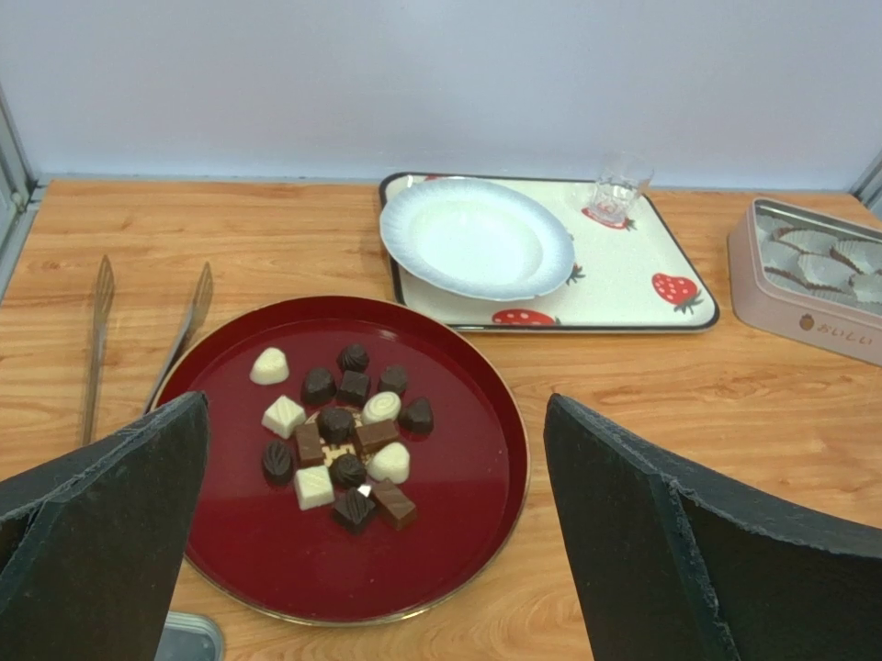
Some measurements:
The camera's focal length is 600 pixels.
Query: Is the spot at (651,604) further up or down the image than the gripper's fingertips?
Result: Down.
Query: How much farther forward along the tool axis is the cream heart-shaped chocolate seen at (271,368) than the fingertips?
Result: 0.228 meters.
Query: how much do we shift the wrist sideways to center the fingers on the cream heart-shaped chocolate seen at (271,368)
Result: 0.095 meters to the left.
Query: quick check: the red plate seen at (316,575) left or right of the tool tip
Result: Left.
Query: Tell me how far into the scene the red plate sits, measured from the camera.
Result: 0.420 meters.
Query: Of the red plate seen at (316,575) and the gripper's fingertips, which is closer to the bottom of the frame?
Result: The red plate seen at (316,575).
